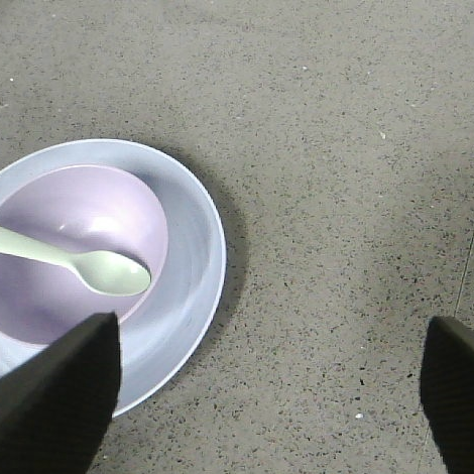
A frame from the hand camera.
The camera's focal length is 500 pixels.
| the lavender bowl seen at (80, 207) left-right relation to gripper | Left. |
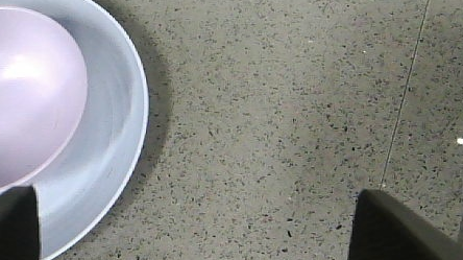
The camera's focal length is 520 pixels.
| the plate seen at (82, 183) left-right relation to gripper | Left. |
